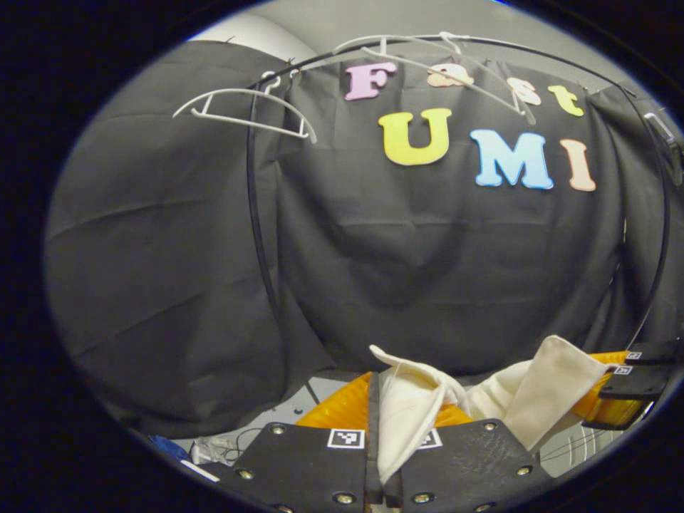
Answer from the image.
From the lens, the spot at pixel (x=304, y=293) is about 1091 mm away.
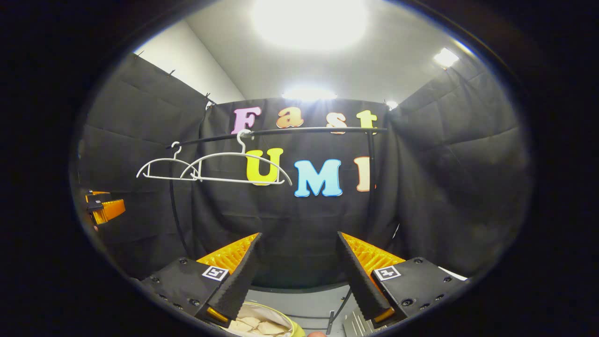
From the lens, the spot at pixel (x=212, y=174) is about 1055 mm away.
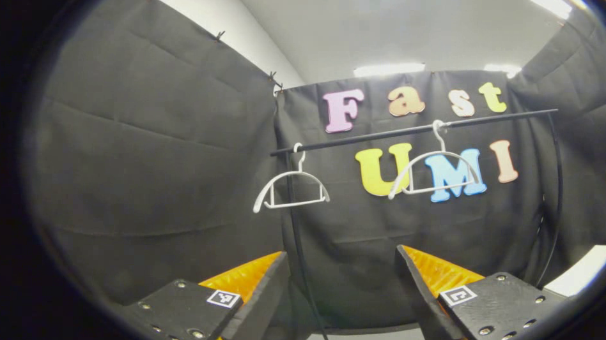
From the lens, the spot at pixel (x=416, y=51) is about 2184 mm away.
